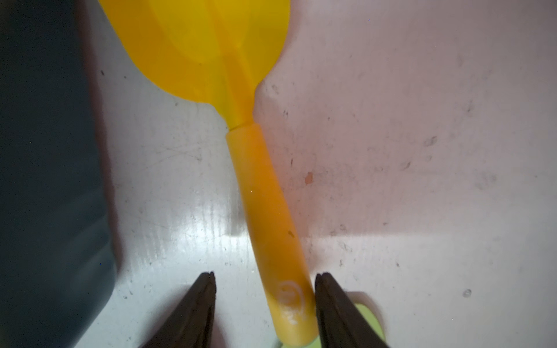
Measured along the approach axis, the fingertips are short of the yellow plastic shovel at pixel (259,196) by 1 cm.
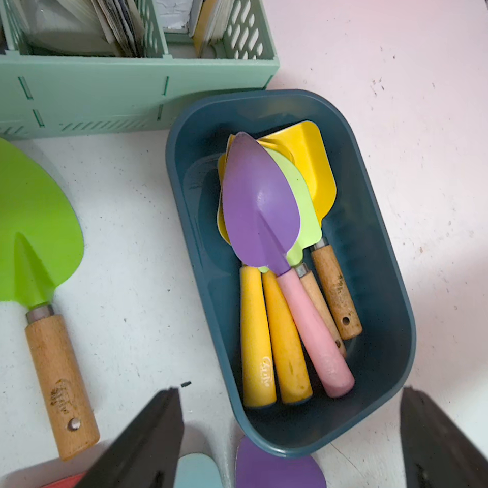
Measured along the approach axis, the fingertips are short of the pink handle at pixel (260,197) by 18 cm.
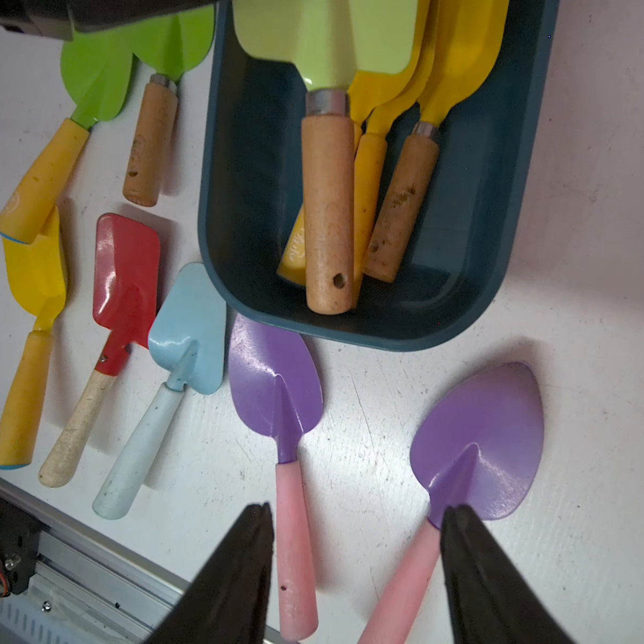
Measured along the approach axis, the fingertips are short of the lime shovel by 12 cm.
